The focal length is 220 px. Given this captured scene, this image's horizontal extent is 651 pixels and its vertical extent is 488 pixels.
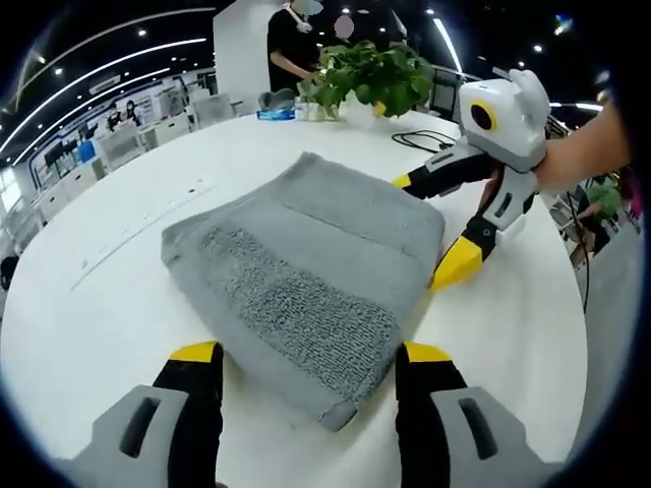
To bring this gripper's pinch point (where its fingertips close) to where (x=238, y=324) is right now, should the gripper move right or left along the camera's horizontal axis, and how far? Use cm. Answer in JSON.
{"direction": "left", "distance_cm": 3.8}

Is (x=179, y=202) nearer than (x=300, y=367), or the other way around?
(x=300, y=367)

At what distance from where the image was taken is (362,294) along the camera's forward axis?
105 mm

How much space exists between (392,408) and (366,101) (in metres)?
0.588

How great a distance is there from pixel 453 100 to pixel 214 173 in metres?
6.822

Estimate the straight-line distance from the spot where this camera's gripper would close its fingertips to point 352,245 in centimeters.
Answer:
5.7

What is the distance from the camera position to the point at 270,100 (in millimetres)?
646

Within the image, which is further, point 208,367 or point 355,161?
point 355,161

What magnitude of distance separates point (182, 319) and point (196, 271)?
0.165 ft

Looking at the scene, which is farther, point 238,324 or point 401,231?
point 401,231

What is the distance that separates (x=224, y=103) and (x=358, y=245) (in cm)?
277.3

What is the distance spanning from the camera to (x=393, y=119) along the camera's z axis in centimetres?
76.3

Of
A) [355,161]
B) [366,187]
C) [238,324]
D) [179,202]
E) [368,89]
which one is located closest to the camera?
[238,324]

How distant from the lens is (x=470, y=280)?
15.9 cm

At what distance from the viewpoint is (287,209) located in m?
0.159

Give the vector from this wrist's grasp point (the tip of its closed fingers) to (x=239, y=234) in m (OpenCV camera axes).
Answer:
(-0.050, -0.059, 0.011)

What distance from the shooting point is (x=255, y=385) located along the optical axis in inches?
3.99

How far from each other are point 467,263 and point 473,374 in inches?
3.09

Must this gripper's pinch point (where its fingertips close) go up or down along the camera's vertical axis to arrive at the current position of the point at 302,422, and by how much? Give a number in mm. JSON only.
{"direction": "down", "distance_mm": 44}

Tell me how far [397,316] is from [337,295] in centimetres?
3.2

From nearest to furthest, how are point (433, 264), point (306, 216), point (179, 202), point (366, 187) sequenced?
point (433, 264), point (306, 216), point (366, 187), point (179, 202)

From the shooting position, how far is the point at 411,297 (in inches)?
4.28

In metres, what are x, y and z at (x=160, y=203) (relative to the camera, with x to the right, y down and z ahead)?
(-0.239, -0.064, 0.254)

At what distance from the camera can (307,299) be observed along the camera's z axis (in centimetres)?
10.3

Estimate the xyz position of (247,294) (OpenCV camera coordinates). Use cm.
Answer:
(-3.7, 2.5, 10.5)

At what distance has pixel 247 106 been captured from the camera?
2.359 metres

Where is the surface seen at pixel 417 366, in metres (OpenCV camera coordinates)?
(0.043, 0.053, 0.078)
